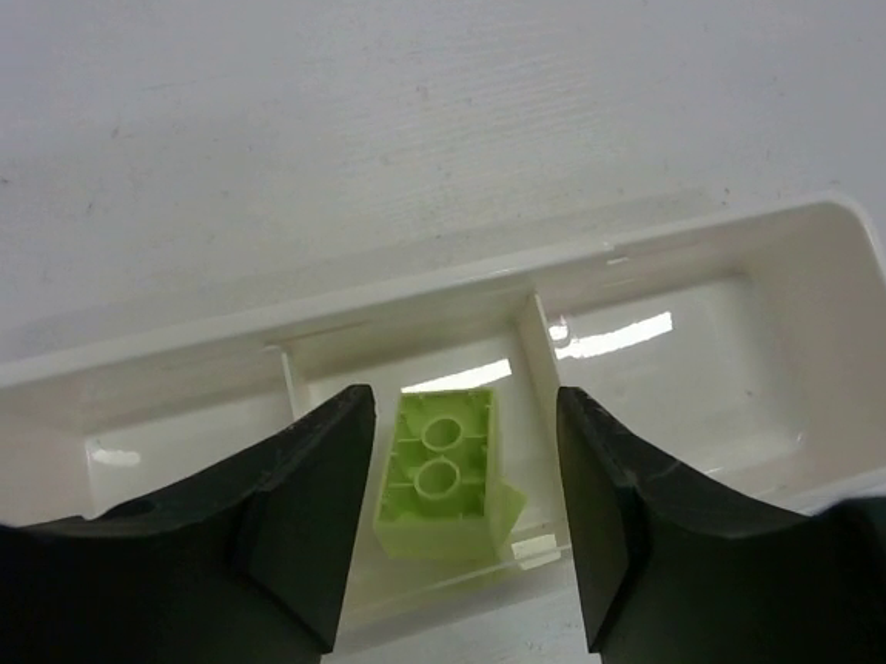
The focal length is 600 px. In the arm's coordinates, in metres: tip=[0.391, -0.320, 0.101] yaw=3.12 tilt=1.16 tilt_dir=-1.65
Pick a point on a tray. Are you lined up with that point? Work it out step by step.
Tray: at (698, 227)
Spot straight below the gripper: (464, 415)
Error right in the image ≈ 0.077 m
Error up in the image ≈ 0.063 m
Image right, in the arm's axes = (cos(yaw), sin(yaw)) = (cos(3.12), sin(3.12)) = (-1.000, 0.022)
Image up, in the arm's axes = (-sin(yaw), cos(yaw)) = (-0.022, -1.000)
Move = error right * image right + error up * image up = 0.077 * (-1.000, 0.022) + 0.063 * (-0.022, -1.000) = (-0.078, -0.061) m
Target = tip + move = (0.391, -0.320) + (-0.078, -0.061) = (0.313, -0.381) m
Distance to move = sqrt((-0.078)^2 + (-0.061)^2) = 0.099 m
Lined up (within 0.02 m)? 0.099 >= 0.02, so no
